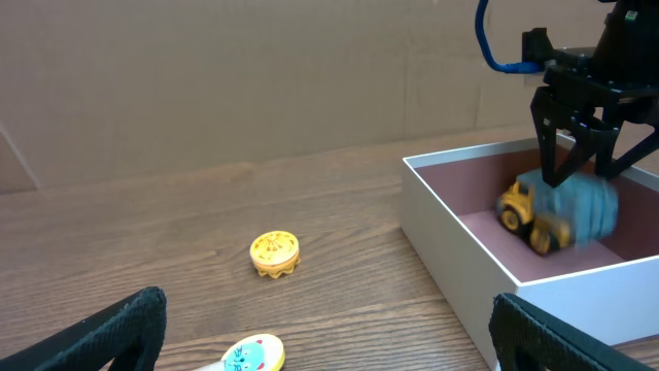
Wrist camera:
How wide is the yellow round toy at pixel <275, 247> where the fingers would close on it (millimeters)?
49
